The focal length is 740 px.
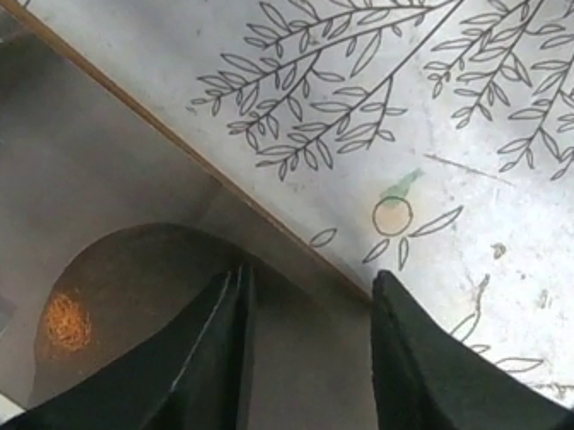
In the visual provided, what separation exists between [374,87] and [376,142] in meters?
0.01

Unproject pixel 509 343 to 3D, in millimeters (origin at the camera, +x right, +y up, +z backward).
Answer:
(48, -28, -157)

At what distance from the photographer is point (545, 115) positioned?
13.9cm

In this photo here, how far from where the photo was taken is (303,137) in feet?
0.47

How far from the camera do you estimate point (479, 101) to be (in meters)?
0.14

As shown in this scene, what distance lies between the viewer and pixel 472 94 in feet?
0.45

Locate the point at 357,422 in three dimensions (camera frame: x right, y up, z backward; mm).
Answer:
(16, -46, -165)

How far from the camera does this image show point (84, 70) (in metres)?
0.14

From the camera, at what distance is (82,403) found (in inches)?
3.14

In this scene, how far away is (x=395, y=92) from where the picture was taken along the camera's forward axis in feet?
0.46

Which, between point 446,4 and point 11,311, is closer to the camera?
point 446,4

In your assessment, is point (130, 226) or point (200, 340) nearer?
point (200, 340)

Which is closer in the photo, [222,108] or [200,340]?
[200,340]

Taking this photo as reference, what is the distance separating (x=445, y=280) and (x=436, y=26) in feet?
0.17

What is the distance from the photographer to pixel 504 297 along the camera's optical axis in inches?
6.03

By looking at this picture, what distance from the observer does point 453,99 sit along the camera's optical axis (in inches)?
5.47

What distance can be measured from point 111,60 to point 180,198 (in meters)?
0.03

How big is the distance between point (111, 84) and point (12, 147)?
0.079ft

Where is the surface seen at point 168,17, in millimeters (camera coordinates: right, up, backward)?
(-22, 37, -137)

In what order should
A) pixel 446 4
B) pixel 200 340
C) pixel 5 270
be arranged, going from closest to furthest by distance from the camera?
pixel 200 340 < pixel 446 4 < pixel 5 270

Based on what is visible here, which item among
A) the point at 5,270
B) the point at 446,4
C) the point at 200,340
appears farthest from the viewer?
the point at 5,270

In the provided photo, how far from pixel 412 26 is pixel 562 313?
69mm

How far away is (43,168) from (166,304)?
3.8 centimetres
